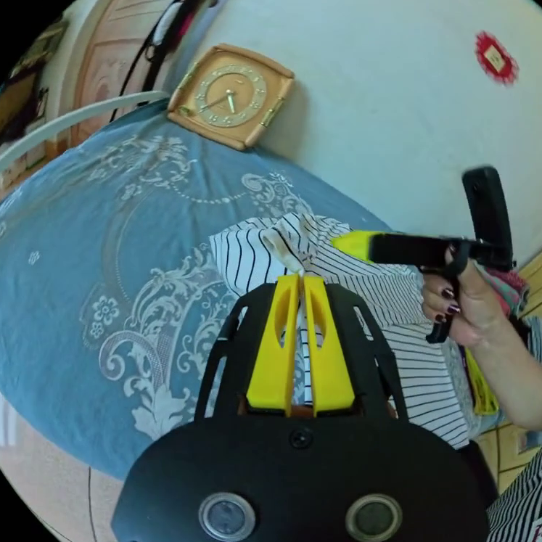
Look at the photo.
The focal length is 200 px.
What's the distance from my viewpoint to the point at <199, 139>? approximately 746 mm
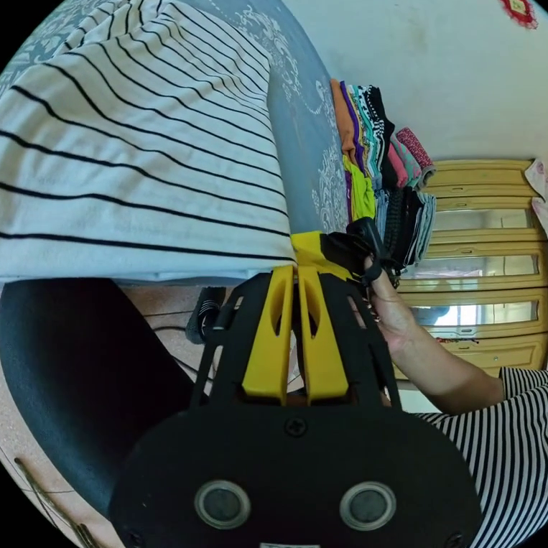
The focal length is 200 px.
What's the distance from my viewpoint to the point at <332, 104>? approximately 806 mm
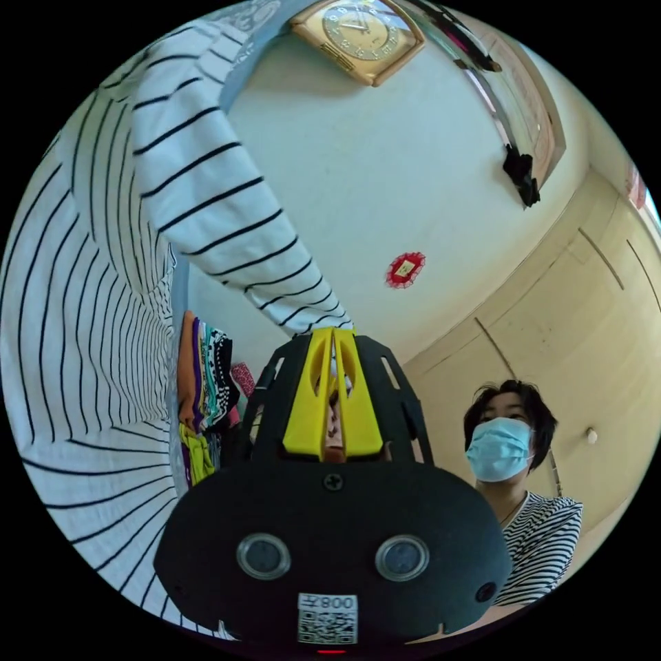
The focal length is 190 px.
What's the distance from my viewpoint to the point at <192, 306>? approximately 931 mm
